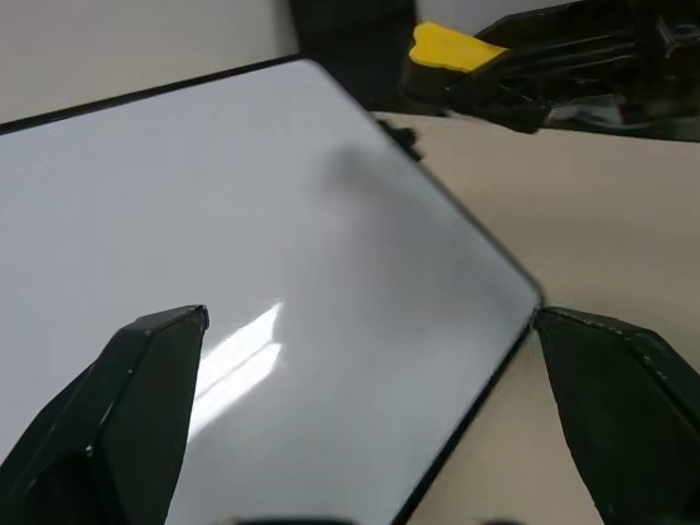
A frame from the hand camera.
1. Estimate the distance that separates the spot at pixel (413, 506) and the spot at pixel (154, 319). Answer in cm. Round it. Spell it out.
twelve centimetres
2. Estimate the distance that separates the spot at pixel (492, 427) and the spot at pixel (659, 429). Answer in cm. Round it. Spell it out.
fifteen centimetres
3. Estimate the distance that separates the spot at pixel (334, 294) and the spot at pixel (64, 433). Answer in cm. Round it. Spell it out.
fifteen centimetres
